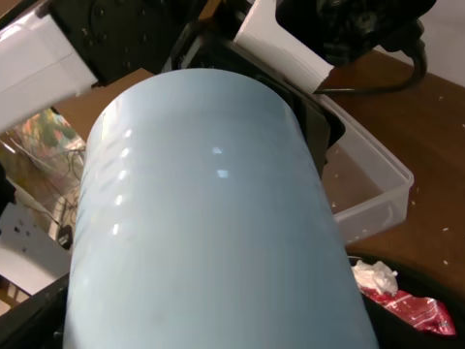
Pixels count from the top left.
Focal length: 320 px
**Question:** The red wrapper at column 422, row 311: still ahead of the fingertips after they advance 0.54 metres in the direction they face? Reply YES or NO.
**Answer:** NO

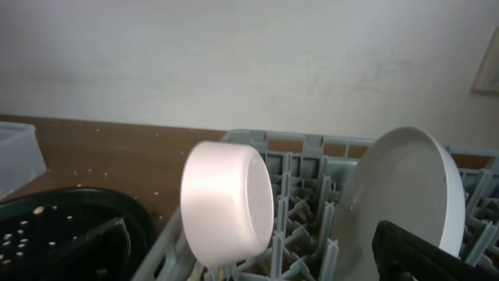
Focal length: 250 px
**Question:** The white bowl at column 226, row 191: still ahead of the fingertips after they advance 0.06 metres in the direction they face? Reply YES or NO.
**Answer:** YES

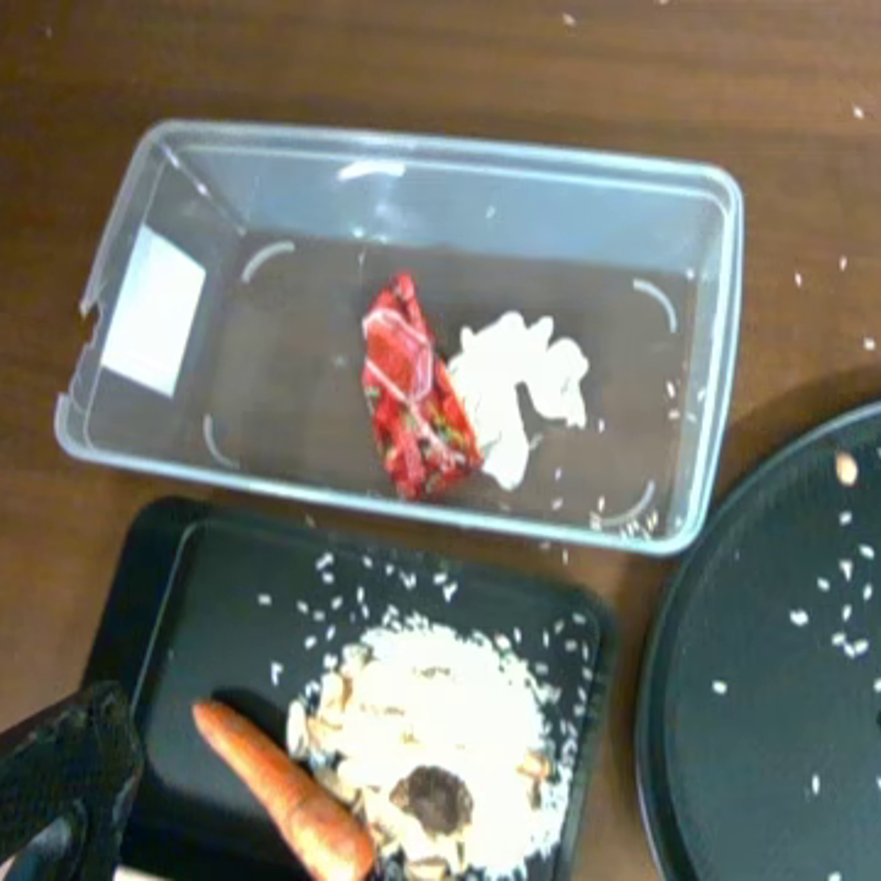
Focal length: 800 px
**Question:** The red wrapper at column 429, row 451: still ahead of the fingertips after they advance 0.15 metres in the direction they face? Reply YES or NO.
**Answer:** YES

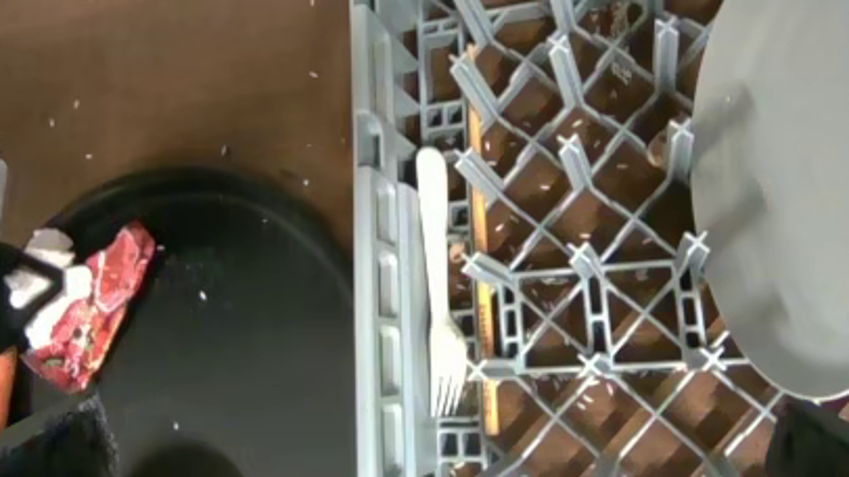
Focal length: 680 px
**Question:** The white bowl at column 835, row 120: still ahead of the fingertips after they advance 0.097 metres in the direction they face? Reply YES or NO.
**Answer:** YES

